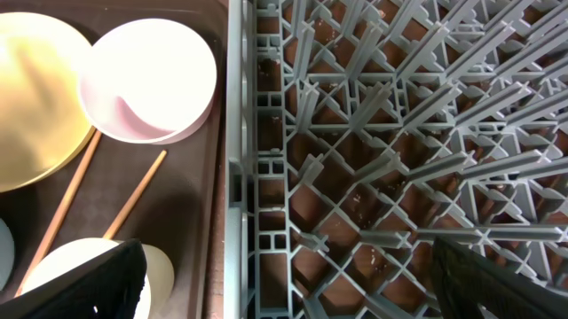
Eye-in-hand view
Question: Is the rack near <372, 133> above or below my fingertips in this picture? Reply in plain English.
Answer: In the picture, the rack near <372, 133> is above the fingertips.

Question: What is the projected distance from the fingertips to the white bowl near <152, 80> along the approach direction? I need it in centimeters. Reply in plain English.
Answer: For the fingertips to be even with the white bowl near <152, 80>, the arm must advance 22.6 cm.

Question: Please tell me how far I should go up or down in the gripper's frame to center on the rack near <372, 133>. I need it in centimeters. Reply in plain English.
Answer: The up/down move of the end effector in its own frame that lines it up with the rack near <372, 133> is 2.6 cm down.

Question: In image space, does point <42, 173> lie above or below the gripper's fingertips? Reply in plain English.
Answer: Point <42, 173> appears above the gripper's fingertips in the picture.

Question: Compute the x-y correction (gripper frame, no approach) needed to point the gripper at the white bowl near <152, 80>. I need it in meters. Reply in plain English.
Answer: To line the gripper up with the white bowl near <152, 80> in its own frame, it should move 0.133 m to the left and 0.022 m up.

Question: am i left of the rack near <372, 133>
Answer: Yep.

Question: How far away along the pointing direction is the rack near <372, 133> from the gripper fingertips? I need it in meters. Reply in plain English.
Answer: The forward distance from the fingertips along the gripper's axis to the rack near <372, 133> is 0.202 m.

